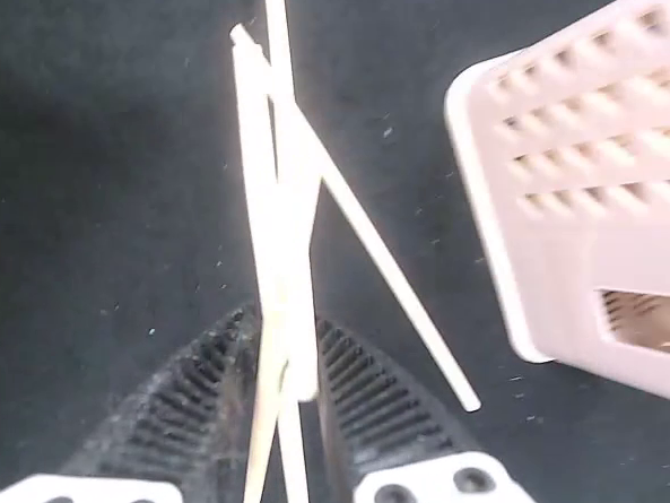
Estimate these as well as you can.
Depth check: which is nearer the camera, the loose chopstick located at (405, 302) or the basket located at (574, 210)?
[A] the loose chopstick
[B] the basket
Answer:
B
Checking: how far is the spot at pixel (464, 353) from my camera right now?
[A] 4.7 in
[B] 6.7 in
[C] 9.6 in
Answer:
C
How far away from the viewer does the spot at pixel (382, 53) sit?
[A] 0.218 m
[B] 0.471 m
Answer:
A
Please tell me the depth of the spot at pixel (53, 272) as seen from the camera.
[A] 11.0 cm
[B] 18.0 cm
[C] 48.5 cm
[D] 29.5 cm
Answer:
B
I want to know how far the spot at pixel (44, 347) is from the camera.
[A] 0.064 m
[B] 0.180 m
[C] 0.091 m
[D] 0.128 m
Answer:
B
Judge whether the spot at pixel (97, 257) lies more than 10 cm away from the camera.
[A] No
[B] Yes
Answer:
B
